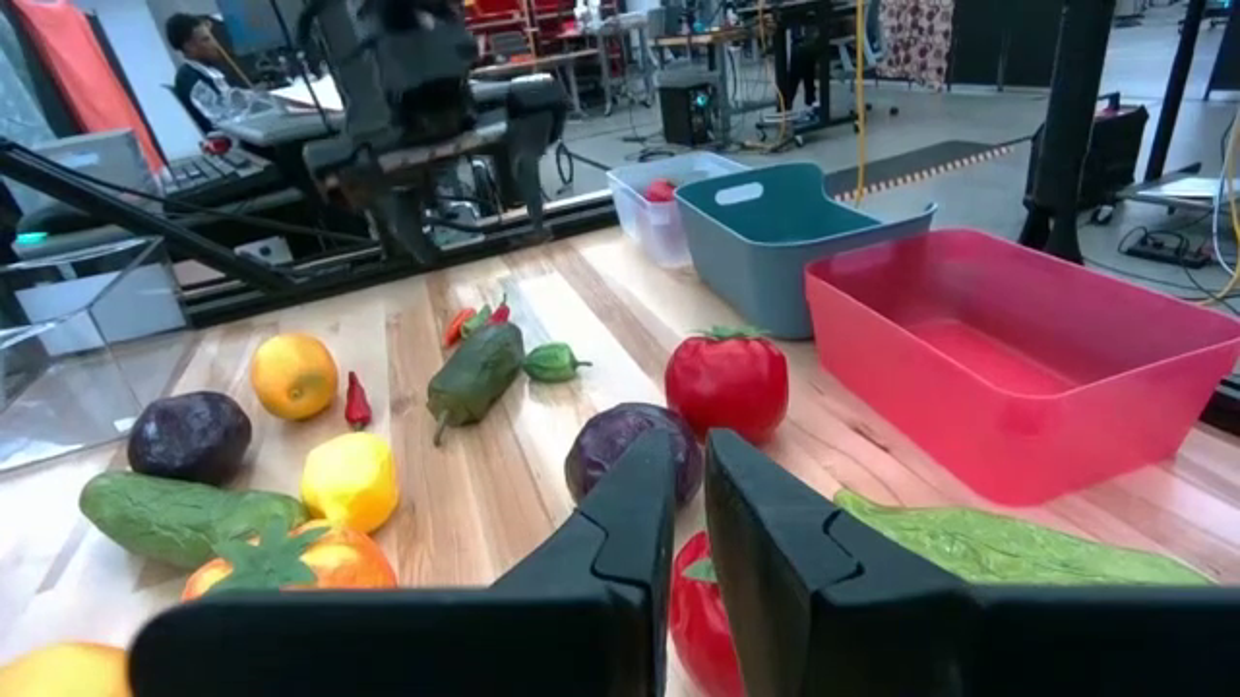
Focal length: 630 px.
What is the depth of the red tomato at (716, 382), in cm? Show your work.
Actual size ≈ 6.5 cm
Opposite edges: (665, 377), (788, 390)
Size in pixels = sqrt((788 - 665)^2 + (390 - 377)^2) = 124 px
Depth = focal length * actual size / size in pixels = 630 * 6.5 / 124 = 33.0 cm
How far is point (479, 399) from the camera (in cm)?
41.5
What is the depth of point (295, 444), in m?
0.424
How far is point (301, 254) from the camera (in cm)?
95.5
